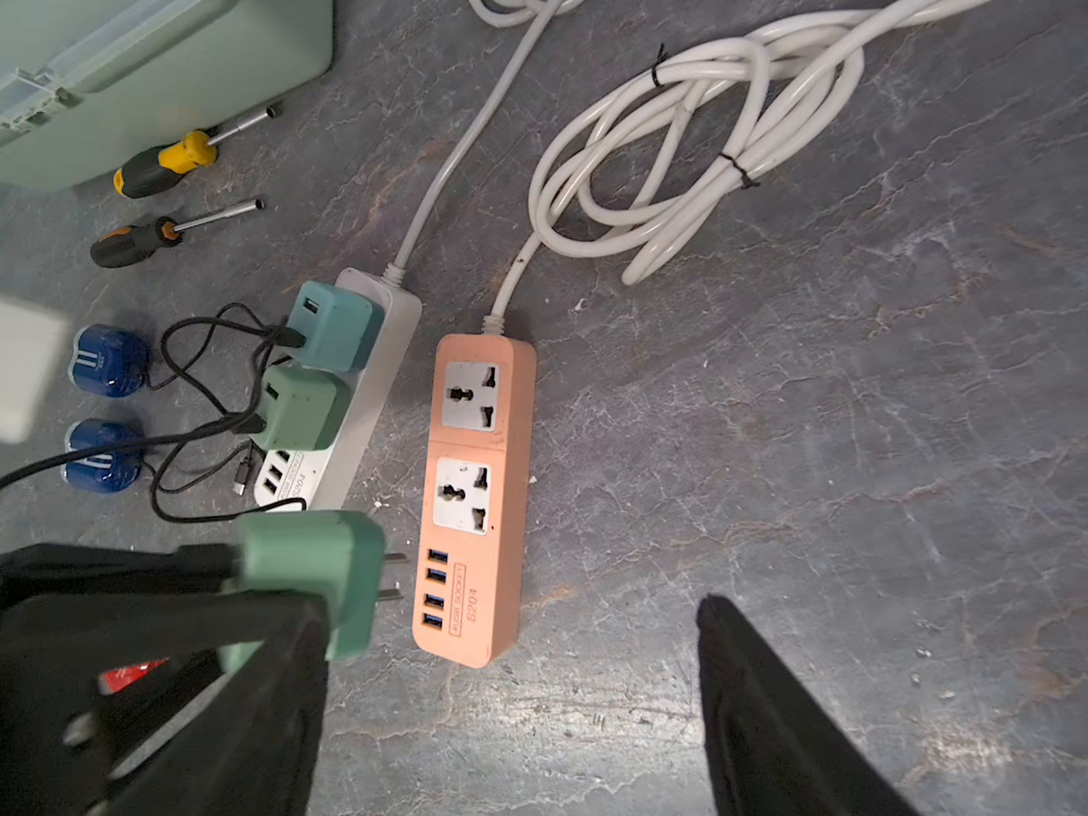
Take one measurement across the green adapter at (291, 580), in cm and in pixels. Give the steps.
Real size ≈ 4.5 cm
Opposite edges: (239, 575), (377, 589)
Size in the image = √((377 - 239)² + (589 - 575)²) = 139 px
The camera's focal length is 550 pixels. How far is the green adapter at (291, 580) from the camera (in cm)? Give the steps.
Distance from the camera = focal length · real size / size in the image = 550 · 4.5 / 139 = 17.8 cm
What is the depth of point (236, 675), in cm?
7.8
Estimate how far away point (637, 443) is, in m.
0.284
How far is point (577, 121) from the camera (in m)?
0.308
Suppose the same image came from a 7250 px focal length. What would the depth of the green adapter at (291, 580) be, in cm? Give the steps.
Distance from the camera = focal length · real size / size in the image = 7250 · 4.5 / 139 = 234.7 cm
